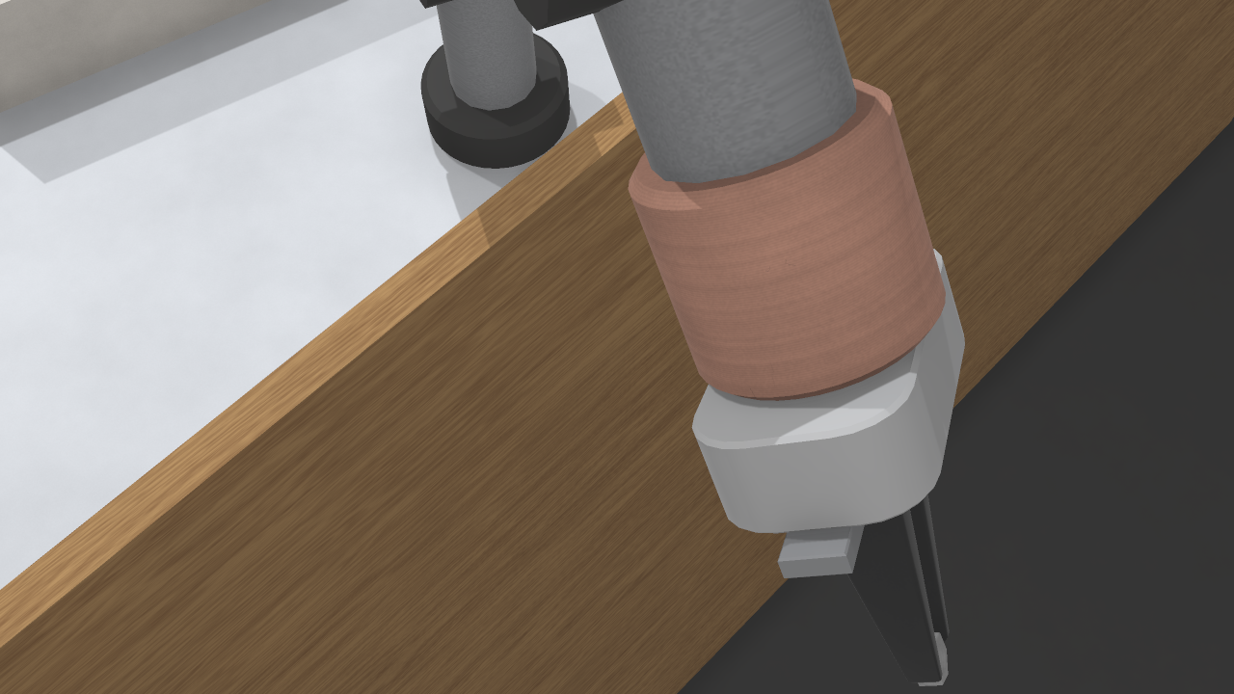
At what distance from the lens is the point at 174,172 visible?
0.815 meters

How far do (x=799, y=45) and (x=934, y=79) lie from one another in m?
0.664

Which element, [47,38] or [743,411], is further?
[47,38]

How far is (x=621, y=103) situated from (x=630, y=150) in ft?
0.074

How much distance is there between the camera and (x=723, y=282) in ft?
1.016

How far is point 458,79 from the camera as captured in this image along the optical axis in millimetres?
777

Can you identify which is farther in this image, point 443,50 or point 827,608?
point 827,608

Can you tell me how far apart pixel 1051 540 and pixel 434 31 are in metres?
1.136

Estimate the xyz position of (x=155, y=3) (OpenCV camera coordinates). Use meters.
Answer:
(-0.277, -0.206, 0.836)

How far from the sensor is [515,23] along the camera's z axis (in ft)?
2.424

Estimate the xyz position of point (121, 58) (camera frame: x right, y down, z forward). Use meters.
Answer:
(-0.304, -0.177, 0.855)

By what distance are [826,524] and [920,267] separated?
2.47 inches

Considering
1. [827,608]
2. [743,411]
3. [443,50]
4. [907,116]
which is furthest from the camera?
[827,608]

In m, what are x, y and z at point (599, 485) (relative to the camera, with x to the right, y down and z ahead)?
(-0.012, 0.093, 0.936)

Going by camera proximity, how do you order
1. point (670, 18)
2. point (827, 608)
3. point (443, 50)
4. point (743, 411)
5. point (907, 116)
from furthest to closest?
point (827, 608) → point (907, 116) → point (443, 50) → point (743, 411) → point (670, 18)

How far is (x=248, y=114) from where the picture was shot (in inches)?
32.88

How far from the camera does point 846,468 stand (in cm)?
31.0

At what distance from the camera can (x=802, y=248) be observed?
0.988 ft

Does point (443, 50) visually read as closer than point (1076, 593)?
Yes

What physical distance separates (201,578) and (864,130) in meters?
0.419

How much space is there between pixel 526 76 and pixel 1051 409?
1196 mm

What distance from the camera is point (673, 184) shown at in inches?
12.24

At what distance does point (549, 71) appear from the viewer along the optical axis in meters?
0.802
